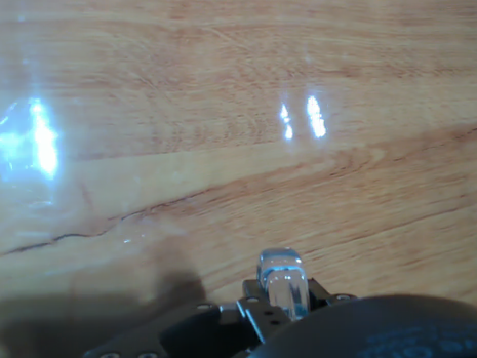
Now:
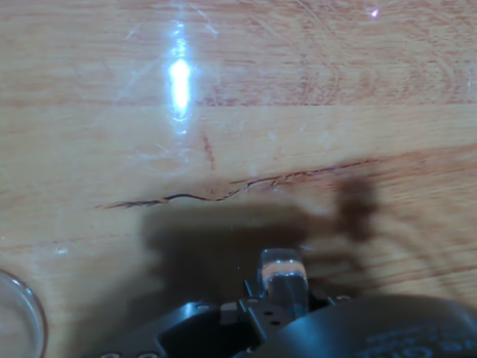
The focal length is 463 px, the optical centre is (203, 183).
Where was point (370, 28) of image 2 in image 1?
[195, 95]
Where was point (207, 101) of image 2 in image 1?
[81, 156]
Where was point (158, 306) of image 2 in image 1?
[57, 333]
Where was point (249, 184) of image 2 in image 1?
[123, 218]
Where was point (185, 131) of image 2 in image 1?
[64, 183]
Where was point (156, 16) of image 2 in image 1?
[30, 94]
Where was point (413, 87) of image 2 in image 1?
[231, 134]
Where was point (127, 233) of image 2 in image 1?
[23, 274]
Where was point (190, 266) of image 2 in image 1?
[81, 293]
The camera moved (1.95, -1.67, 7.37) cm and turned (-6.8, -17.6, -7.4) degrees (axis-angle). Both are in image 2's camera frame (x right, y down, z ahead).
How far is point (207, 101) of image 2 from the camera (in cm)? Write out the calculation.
Same point in image 1: (81, 156)
Lens distortion: small
Without the rotation = (81, 156) rotated by (6.8, 17.6, 7.4) degrees = (233, 95)
Disparity in x = 233 - 207 = 26 px
Pixels from centre = 233 - 203 = 30 px
Depth = (focal length * move right - pixels from centre * move ahead) / disparity = (463 * 1.95 - 30 * 7.37) / 26 = (902.85 - 221.1) / 26 = 681.75 / 26 = 26.2 cm
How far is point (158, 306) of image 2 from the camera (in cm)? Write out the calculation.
Same point in image 1: (57, 333)
Lens distortion: small
Without the rotation = (57, 333) rotated by (6.8, 17.6, 7.4) degrees = (192, 259)
Disparity in y = 259 - 306 = -47 px
Pixels from centre = 259 - 183 = 76 px
Depth = (focal length * move down - pixels from centre * move ahead) / disparity = (463 * (-1.67) - 76 * 7.37) / (-47) = (-773.21 - 560.12) / (-47) = -1333.33 / (-47) = 28.4 cm
